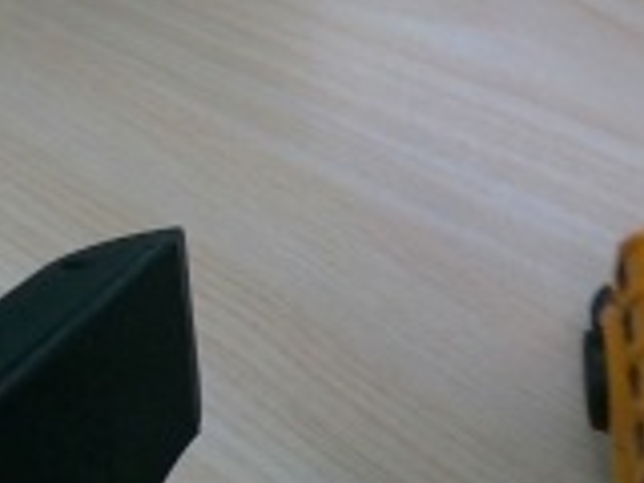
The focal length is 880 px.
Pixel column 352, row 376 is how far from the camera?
About 16 centimeters.
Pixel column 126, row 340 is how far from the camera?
8 centimeters.
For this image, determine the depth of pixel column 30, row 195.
Pixel column 30, row 195 sits about 19 centimeters away.
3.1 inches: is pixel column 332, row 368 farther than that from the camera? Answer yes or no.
yes
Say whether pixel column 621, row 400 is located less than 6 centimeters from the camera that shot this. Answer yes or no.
no
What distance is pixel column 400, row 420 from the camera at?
It's 15 centimeters away.
